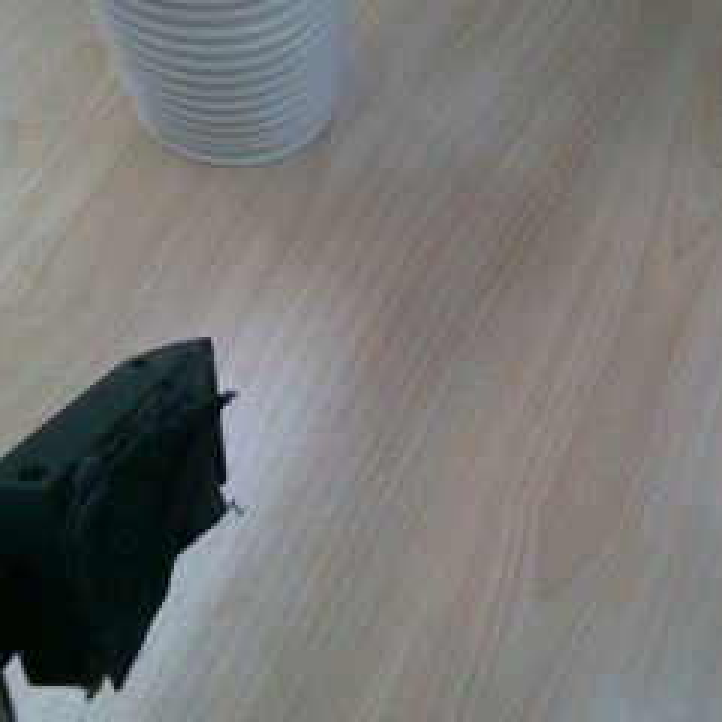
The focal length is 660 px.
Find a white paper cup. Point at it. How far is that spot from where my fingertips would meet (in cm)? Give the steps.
Where the fingertips would meet: at (495, 404), depth: about 11.4 cm
White paper cup: at (230, 61), depth: about 18.2 cm
Ahead = object depth - fingertip depth = 18.2 - 11.4 = 6.8 cm
Right of the fingertips: about -6.8 cm
Down from the fingertips: about -9.2 cm
Straight-line distance = sqrt(ahead^2 + right^2 + down^2) = sqrt(6.8^2 + (-6.8)^2 + (-9.2)^2) = 13.3 cm
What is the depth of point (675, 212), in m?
0.239
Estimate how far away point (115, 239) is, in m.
0.207
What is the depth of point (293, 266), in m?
0.211
